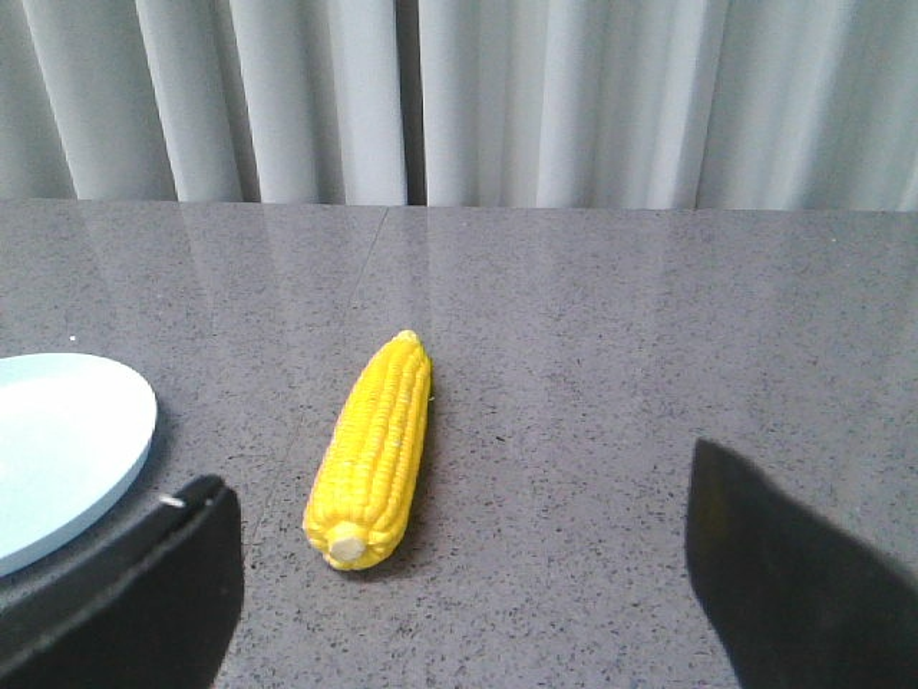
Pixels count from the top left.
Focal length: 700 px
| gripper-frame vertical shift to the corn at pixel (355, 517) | down by 119 mm |
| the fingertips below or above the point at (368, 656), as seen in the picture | above |
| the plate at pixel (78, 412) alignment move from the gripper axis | left by 238 mm; down by 133 mm |
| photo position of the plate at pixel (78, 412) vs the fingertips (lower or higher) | higher |
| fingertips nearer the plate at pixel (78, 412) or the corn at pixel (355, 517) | corn |
